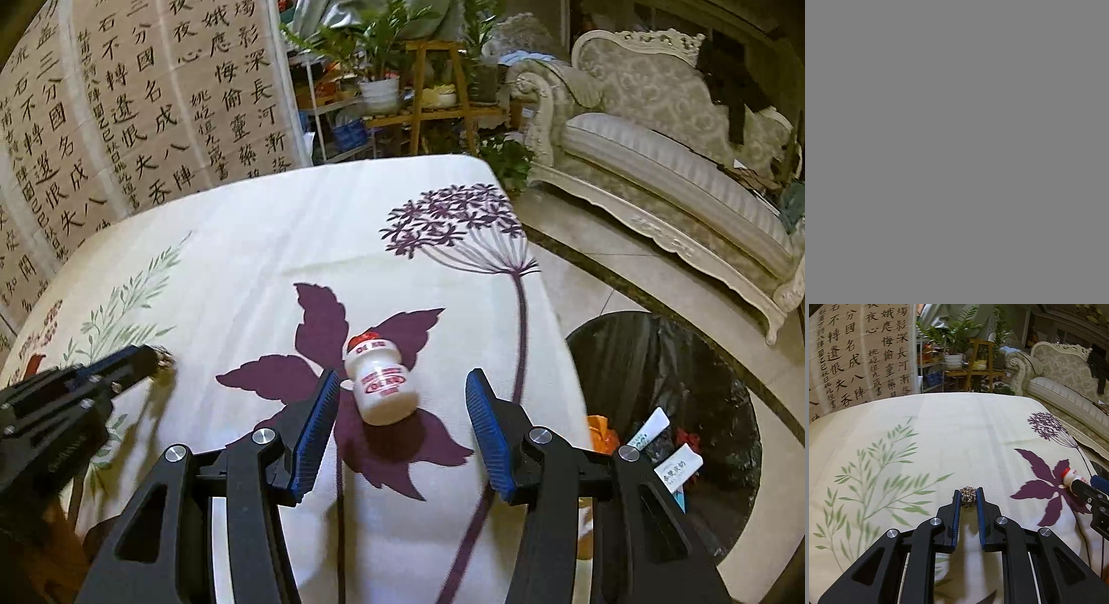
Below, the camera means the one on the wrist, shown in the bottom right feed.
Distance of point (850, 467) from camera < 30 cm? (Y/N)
Y
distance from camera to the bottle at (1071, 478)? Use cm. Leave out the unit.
13.7
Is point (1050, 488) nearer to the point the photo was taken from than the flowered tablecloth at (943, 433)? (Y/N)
Y
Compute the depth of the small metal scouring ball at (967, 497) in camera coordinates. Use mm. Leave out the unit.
127
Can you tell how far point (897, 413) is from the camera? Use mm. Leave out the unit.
261
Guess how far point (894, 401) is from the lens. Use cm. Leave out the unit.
30.2
